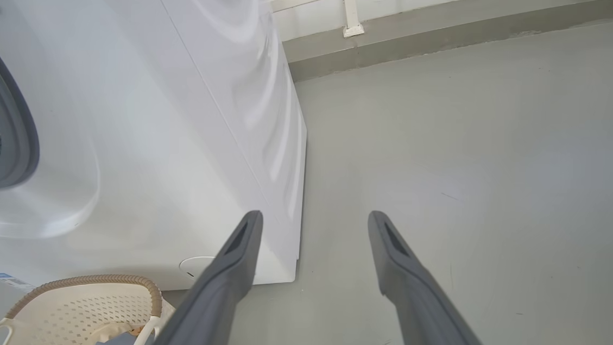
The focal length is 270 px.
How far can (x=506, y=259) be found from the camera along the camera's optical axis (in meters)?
0.365

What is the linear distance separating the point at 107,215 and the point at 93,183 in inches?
1.62

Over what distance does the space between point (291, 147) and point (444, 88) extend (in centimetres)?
44.2

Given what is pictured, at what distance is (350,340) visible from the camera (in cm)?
34.4

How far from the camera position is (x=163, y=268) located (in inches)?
14.48

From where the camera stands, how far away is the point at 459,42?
0.769 m

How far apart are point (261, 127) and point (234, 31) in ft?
0.355

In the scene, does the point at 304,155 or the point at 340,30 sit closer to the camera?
the point at 304,155

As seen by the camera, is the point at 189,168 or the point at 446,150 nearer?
the point at 189,168

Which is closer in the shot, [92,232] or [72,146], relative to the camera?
[72,146]

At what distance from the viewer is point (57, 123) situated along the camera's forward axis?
21.1 centimetres

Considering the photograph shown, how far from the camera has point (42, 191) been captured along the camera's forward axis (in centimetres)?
27.7

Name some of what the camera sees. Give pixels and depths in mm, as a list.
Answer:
- grey gasket [24, 138]: 223 mm
- washing machine [149, 117]: 183 mm

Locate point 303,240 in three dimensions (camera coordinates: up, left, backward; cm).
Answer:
(-11.7, 0.6, -46.6)

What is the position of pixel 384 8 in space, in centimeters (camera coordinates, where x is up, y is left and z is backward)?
(54.9, -26.2, -89.9)

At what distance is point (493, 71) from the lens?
2.179 feet

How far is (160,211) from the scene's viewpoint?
262 mm

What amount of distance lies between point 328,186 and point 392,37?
0.529 m
